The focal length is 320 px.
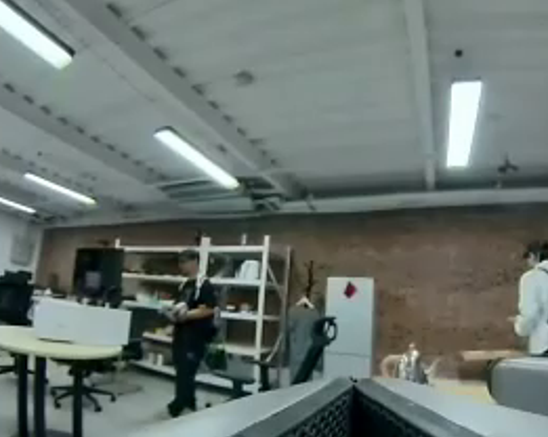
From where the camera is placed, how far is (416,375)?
117.0 centimetres

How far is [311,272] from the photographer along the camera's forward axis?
3781 mm

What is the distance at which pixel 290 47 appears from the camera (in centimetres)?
214.4

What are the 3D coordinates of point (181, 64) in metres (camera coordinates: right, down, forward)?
(-0.781, -1.239, 2.469)

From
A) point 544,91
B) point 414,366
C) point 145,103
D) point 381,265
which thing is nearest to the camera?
point 414,366

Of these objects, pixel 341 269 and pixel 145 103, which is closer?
pixel 145 103

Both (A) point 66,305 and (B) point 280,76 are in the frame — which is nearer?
(A) point 66,305

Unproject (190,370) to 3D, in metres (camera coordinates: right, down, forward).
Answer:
(-0.776, 1.328, 2.681)

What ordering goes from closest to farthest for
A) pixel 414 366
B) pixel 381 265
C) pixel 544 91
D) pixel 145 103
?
pixel 414 366 → pixel 544 91 → pixel 145 103 → pixel 381 265

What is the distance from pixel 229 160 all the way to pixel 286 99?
1463 millimetres

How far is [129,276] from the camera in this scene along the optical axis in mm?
4825

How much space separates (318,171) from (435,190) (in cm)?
156.3

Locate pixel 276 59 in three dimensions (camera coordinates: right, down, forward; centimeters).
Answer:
(-1.7, -120.2, 229.1)

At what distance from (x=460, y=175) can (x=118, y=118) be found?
4077mm

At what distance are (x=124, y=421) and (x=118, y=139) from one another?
306.4cm

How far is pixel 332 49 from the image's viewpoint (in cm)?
209.2

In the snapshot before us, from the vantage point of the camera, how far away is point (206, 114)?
291.9 centimetres

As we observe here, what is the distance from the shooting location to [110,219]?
6.106 meters

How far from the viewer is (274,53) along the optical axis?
222.9 cm

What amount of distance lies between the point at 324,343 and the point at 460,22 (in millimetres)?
2223

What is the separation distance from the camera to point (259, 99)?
2807 millimetres

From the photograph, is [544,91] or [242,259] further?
[242,259]

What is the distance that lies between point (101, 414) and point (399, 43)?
3.855 m
